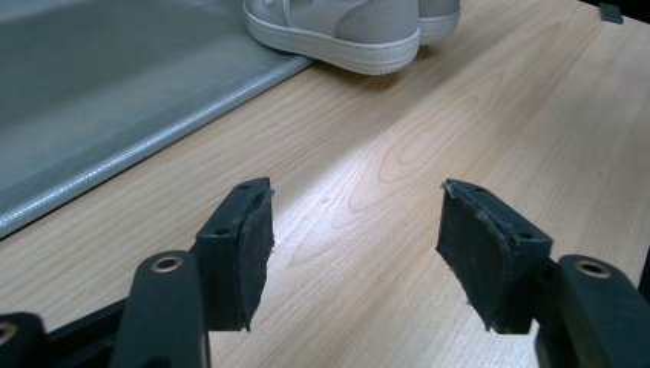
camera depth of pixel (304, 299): 15.6cm.
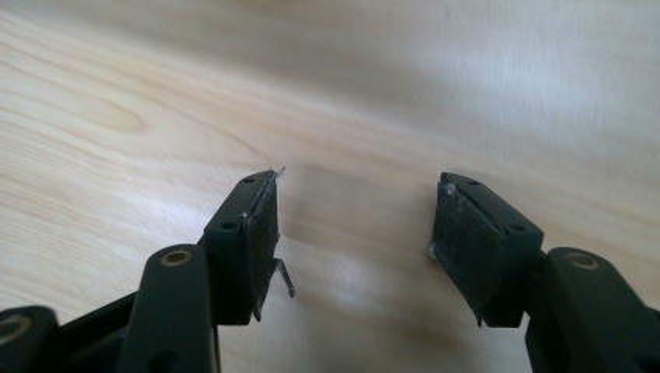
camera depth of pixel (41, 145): 12.6cm.
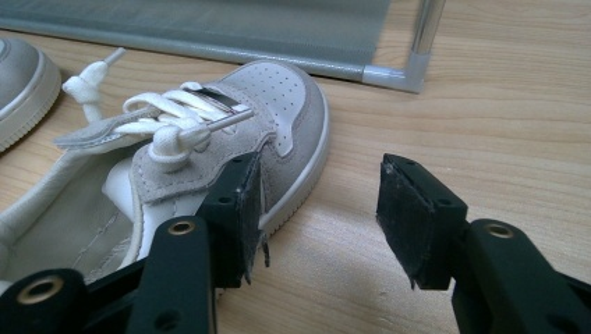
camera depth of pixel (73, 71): 22.8cm.
